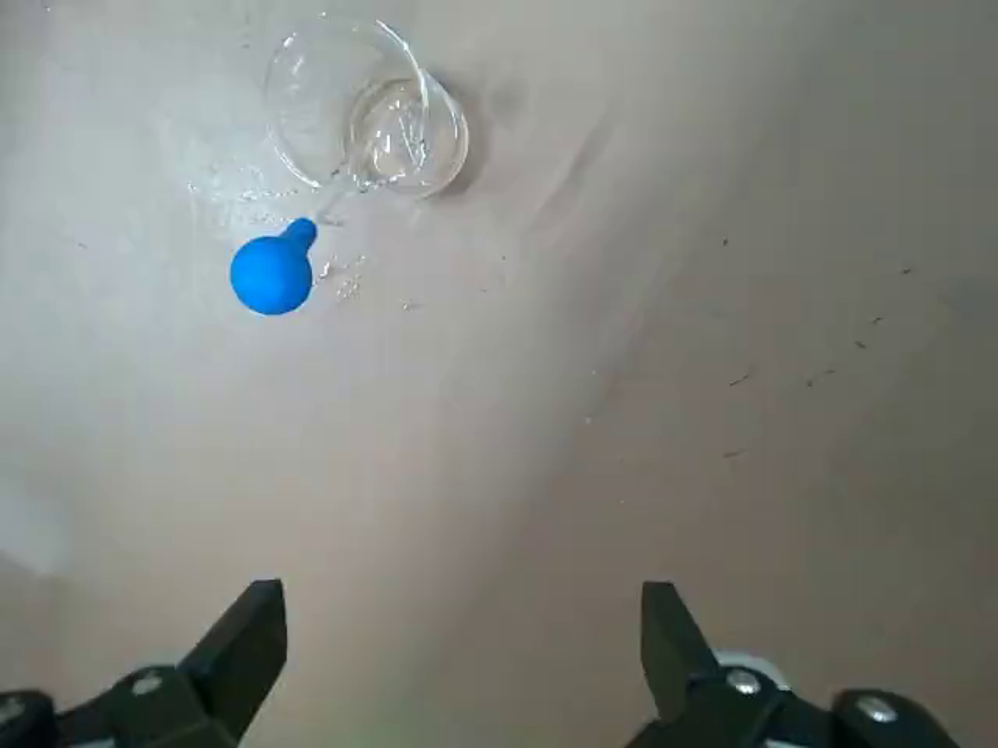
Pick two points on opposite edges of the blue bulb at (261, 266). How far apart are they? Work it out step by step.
Physical size ~ 3.2 cm
Opposite edges: (231, 266), (309, 266)
Size in pixels = 309 - 231 = 78 px
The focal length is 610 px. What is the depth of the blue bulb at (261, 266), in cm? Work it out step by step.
Distance from the camera = focal length * physical size / size in pixels = 610 * 3.2 / 78 = 25.0 cm
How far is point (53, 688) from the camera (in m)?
0.60
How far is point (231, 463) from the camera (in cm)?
51.4
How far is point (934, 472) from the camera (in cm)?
43.4
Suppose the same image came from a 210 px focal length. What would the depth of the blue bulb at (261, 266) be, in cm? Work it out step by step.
Distance from the camera = focal length * physical size / size in pixels = 210 * 3.2 / 78 = 8.6 cm
